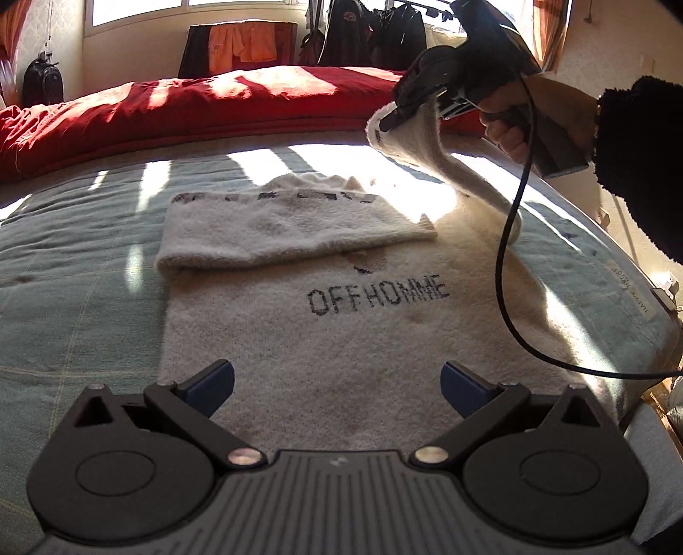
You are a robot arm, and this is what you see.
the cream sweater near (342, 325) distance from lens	29.0 centimetres
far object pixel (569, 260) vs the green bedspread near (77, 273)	pixel (569, 260)
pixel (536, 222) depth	54.1 centimetres
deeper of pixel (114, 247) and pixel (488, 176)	pixel (488, 176)
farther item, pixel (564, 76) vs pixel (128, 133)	pixel (564, 76)
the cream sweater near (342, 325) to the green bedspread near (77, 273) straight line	34.3 centimetres
